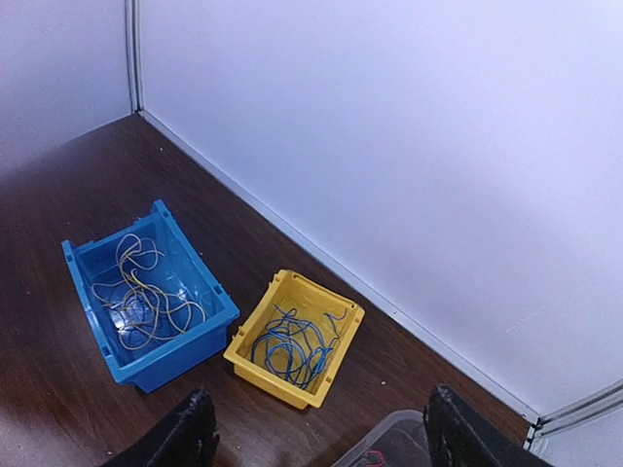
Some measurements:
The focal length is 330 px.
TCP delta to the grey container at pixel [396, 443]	Right 88 millimetres, down 253 millimetres, forward 127 millimetres.
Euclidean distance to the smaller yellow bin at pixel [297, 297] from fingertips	392 millimetres.
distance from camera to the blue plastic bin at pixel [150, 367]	277 millimetres.
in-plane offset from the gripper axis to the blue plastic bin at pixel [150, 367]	Left 165 millimetres, down 146 millimetres.
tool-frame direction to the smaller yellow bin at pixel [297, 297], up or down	Down.
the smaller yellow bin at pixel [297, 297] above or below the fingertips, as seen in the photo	Above.
